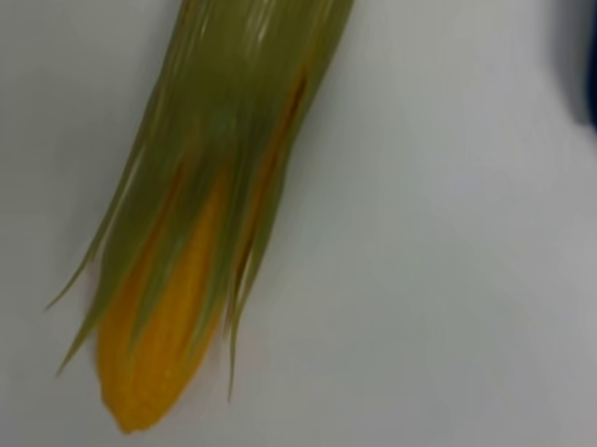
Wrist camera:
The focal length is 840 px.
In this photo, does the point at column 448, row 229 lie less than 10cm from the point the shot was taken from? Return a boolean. false
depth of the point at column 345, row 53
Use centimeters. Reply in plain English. That's 25.5cm.
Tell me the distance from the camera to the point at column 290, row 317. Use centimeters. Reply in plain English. That's 25.8cm.
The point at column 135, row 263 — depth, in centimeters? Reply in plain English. Close to 25.8cm.
